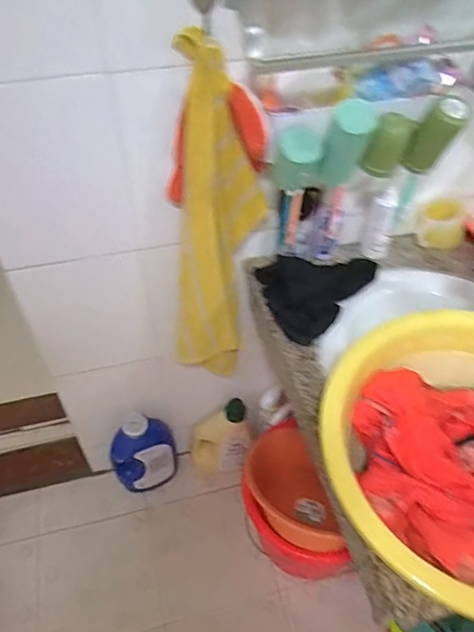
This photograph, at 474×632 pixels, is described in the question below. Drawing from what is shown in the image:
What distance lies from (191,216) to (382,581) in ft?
2.062

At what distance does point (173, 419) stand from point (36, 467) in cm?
45.5

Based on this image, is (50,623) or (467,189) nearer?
(467,189)

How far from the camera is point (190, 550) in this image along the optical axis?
1.364 m

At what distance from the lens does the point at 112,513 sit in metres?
1.463

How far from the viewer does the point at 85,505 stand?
58.44 inches

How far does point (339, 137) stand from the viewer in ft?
2.414

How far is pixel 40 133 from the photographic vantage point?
79.7cm

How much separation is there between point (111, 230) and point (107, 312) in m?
0.247

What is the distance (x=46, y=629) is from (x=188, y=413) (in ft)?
2.112

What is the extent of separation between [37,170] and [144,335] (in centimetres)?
49.0

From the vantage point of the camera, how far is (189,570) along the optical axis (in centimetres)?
133.4

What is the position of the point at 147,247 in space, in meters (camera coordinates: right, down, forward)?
(-0.178, -0.135, 1.009)

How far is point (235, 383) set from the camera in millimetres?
1384

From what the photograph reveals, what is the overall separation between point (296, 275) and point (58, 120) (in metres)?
0.479

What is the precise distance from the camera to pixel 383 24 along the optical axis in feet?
2.651

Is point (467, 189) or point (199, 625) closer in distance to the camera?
point (467, 189)

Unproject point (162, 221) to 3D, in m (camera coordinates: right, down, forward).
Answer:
(-0.142, -0.181, 0.967)

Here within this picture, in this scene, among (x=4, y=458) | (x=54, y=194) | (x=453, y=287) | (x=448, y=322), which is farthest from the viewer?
(x=4, y=458)

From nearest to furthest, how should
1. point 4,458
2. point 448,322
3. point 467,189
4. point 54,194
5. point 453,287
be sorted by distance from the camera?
point 448,322, point 54,194, point 453,287, point 467,189, point 4,458

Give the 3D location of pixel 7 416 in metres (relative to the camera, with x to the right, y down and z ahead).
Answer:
(-0.781, 0.343, 1.726)

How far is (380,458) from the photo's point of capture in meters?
0.675

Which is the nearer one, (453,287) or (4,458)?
(453,287)
